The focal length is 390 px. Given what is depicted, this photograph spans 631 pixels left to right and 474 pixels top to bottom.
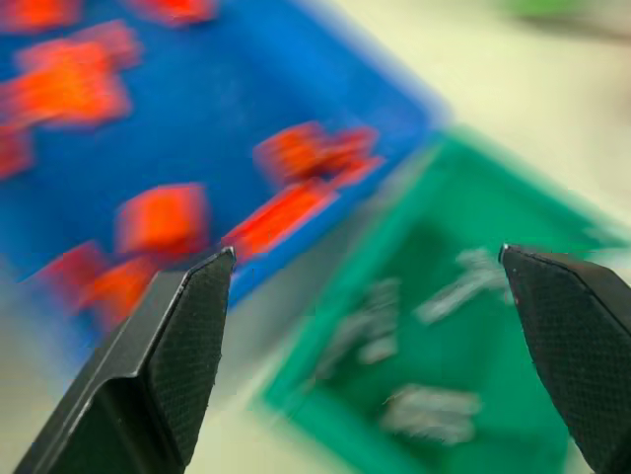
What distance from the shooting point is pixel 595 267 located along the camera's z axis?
75 millimetres

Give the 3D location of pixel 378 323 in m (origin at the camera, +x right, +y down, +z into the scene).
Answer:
(0.037, 0.048, 0.213)

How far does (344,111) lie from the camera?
0.882ft

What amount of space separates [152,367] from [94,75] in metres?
0.274

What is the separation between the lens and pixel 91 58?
0.270 metres

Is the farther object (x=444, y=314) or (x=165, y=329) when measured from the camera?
(x=444, y=314)

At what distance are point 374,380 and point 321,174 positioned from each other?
0.125 meters

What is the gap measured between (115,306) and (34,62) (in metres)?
0.195

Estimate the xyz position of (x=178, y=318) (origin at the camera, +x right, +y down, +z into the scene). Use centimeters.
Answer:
(-2.3, 1.4, 6.8)

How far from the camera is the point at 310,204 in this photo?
0.743 ft

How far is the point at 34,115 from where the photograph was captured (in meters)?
0.245

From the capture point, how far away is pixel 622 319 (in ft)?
0.208

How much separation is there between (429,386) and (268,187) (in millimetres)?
146

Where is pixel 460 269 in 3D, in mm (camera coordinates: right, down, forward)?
(91, 20, 235)

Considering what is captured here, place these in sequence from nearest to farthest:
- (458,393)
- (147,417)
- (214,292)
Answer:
(147,417)
(214,292)
(458,393)

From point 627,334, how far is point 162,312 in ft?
0.250

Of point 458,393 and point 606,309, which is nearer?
point 606,309

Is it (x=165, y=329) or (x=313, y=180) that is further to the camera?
(x=313, y=180)

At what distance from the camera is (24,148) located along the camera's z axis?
235 mm

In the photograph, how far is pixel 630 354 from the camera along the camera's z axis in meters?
0.060

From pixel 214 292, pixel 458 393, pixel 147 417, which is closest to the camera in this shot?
pixel 147 417

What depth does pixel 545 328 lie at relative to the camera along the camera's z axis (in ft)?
0.277

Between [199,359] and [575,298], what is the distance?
73mm
